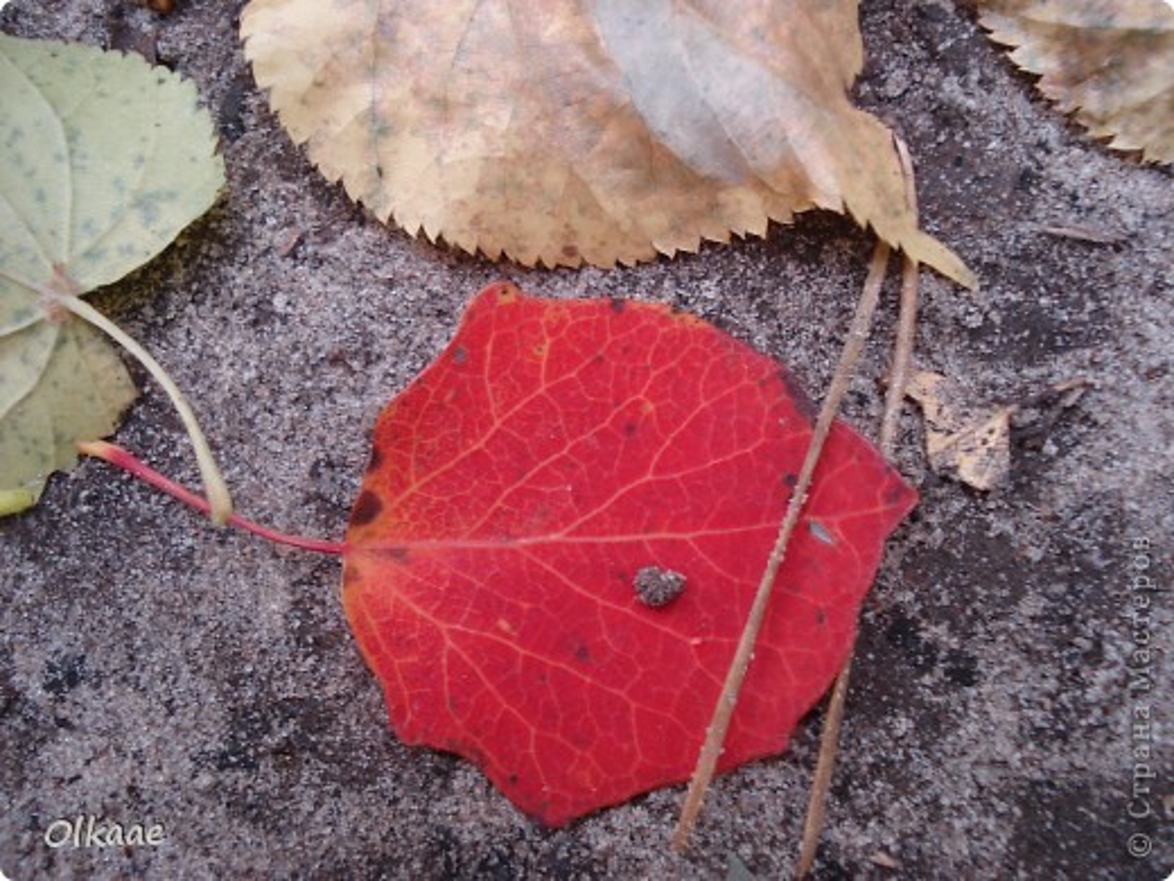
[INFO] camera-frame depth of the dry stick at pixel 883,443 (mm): 156
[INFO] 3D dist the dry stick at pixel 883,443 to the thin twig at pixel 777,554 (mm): 15
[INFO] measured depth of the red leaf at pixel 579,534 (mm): 153
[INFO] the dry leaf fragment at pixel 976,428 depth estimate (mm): 157
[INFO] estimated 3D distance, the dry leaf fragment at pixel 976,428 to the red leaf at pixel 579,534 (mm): 37
